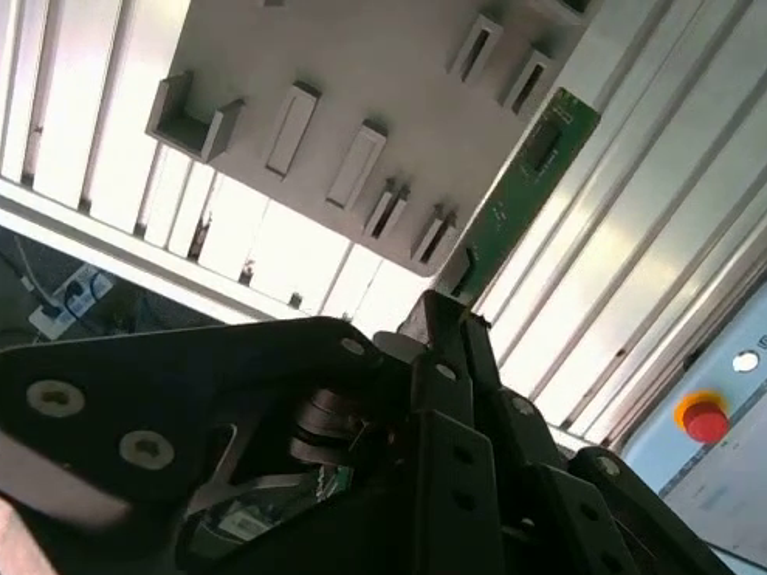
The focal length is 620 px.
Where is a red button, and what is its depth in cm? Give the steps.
Position in the image: (705, 422)
Edges: (690, 407), (722, 439)
Span in the image = sqrt((722 - 690)**2 + (439 - 407)**2) = 45 px
Physical span ~ 3.1 cm
Distance = focal length * physical span / span in the image = 620 * 3.1 / 45 = 42.7 cm
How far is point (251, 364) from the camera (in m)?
0.099
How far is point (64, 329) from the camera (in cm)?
138.7
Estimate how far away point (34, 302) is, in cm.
137.8
